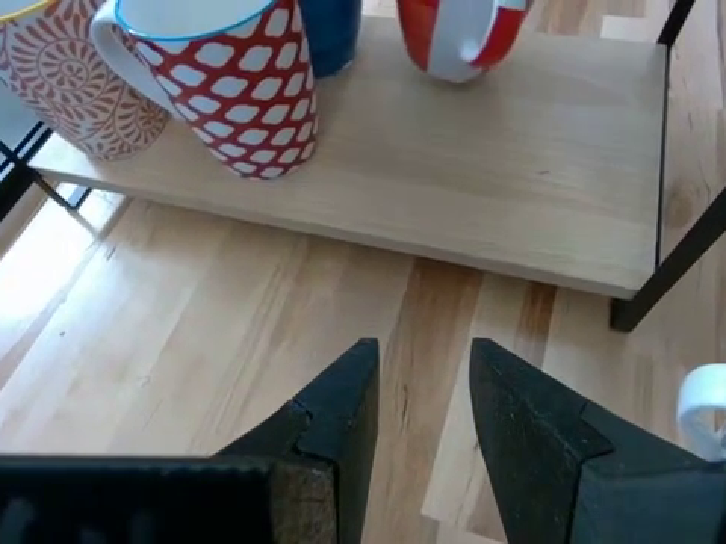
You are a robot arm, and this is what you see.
**Question:** Between the low wooden shelf @ (x=505, y=180) and point (x=94, y=407), what's the distance? Reply in plain English.
**Answer:** It comes to 11.0 inches.

**Question:** Between point (x=195, y=245) and point (x=410, y=247), what's the distance? Reply in plain English.
**Answer:** It comes to 6.4 inches.

**Question:** Between point (x=536, y=139) and point (x=531, y=228), what's the distance? Reply in plain English.
**Answer:** It comes to 2.7 inches.

**Question:** Between point (x=549, y=106) and point (x=120, y=59), what's the distance? Reply in plain English.
**Answer:** It comes to 10.0 inches.

**Question:** So how far away from us is the low wooden shelf @ (x=505, y=180) in this picture? Reply in plain English.
**Answer:** I'd estimate 11.2 inches.

**Question:** Distance from camera: which is greater, point (x=531, y=228) or point (x=195, y=245)? Reply in plain English.
**Answer:** I'd go with point (x=195, y=245).

**Question:** From this vantage point, how far off is point (x=120, y=59)? Reply in plain English.
**Answer:** The camera is 10.6 inches from point (x=120, y=59).

